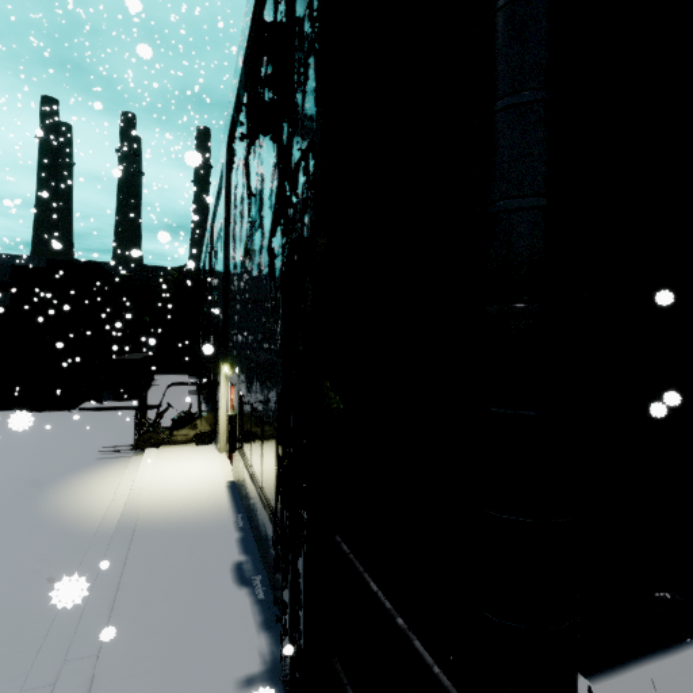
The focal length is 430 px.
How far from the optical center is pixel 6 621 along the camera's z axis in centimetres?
611

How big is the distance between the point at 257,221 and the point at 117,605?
6.59 m

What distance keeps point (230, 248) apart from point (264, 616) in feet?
35.8

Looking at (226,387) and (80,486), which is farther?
(226,387)

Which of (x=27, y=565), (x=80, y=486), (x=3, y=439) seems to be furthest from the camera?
(x=3, y=439)

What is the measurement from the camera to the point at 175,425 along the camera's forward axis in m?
14.9

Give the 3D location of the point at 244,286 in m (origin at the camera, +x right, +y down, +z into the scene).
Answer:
(-2.40, -1.43, 10.35)

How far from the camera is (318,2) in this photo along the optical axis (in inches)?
145

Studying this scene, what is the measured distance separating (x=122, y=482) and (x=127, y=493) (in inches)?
37.6

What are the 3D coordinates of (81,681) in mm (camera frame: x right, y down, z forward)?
(-2751, 3496, 4662)

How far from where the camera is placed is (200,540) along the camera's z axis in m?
7.99

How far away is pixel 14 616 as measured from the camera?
6225mm

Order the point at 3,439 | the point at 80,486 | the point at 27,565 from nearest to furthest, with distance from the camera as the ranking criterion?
1. the point at 27,565
2. the point at 80,486
3. the point at 3,439

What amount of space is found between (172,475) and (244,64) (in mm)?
10293

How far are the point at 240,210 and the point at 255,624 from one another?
9450 millimetres

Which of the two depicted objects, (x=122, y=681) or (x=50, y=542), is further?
(x=50, y=542)

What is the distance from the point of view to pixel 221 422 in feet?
46.5

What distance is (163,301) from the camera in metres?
44.0

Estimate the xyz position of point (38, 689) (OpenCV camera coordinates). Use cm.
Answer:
(-332, 371, 485)

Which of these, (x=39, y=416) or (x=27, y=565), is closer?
(x=27, y=565)

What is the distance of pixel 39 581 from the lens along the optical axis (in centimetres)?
711

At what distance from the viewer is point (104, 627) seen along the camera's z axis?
219 inches

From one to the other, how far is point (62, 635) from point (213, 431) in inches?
381
